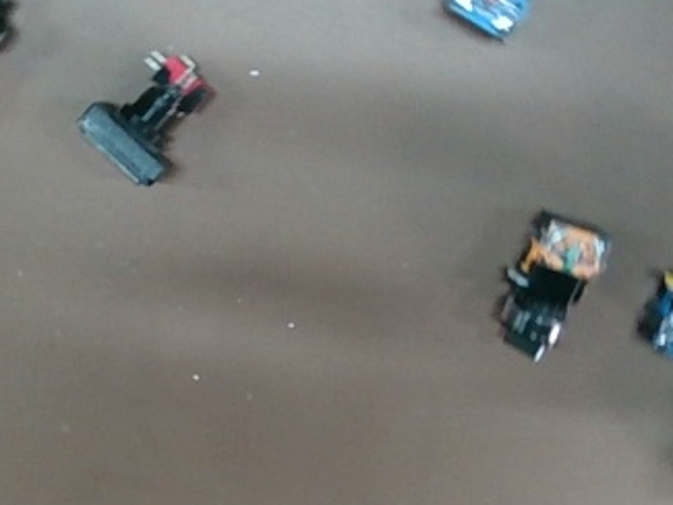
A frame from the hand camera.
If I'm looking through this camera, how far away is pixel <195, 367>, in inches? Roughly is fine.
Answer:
19 inches
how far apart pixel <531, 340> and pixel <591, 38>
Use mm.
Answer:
161 millimeters
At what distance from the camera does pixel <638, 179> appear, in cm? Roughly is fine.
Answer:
44 centimeters
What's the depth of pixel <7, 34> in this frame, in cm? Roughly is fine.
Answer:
42 centimeters
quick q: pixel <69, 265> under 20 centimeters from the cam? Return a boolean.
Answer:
False
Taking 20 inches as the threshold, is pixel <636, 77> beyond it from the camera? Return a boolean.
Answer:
False
